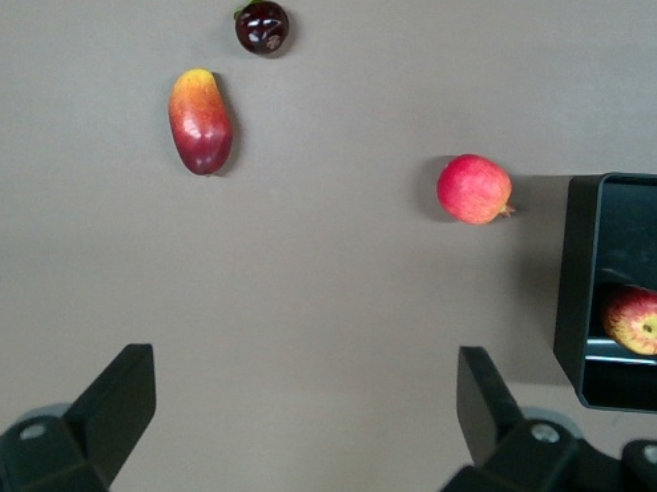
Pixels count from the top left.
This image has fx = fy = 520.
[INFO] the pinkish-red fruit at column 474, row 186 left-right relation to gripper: right
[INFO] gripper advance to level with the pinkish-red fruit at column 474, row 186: 38 cm
